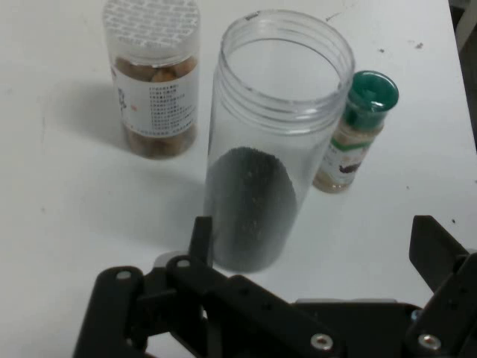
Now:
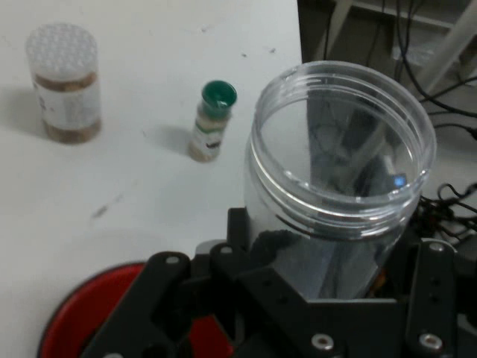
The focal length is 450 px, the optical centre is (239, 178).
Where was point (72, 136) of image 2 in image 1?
[158, 146]
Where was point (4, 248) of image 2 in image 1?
[54, 299]
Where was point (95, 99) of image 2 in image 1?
[191, 96]
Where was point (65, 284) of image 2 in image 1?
out of view
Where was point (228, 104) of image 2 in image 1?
[385, 107]
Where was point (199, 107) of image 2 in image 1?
[339, 112]
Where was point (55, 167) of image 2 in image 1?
[132, 187]
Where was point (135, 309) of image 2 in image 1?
on the gripper
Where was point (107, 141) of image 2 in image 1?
[202, 155]
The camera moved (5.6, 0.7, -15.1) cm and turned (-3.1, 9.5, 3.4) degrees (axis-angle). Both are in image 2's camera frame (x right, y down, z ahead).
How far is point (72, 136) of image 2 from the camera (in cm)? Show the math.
Same point in image 1: (158, 146)
Lens distortion: small
With the camera's turn undone = (158, 146) rotated by (3.1, -9.5, -3.4) degrees = (75, 127)
Shift in y = 127 - 136 = -9 px, too small to triangulate
Depth: about 49.6 cm
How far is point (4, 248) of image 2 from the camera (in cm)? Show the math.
Same point in image 1: (54, 299)
Lens distortion: small
With the camera's turn undone = (54, 299) rotated by (3.1, -9.5, -3.4) degrees = (-29, 296)
Shift in y = 296 - 248 = 48 px
Pixels from centre = 296 - 178 = 118 px
Depth = (focal length * move down - pixels from centre * move ahead) / shift = (450 * 0.7 - 118 * (-15.1)) / 48 = (315 - (-1781.8)) / 48 = 2096.8 / 48 = 43.7 cm
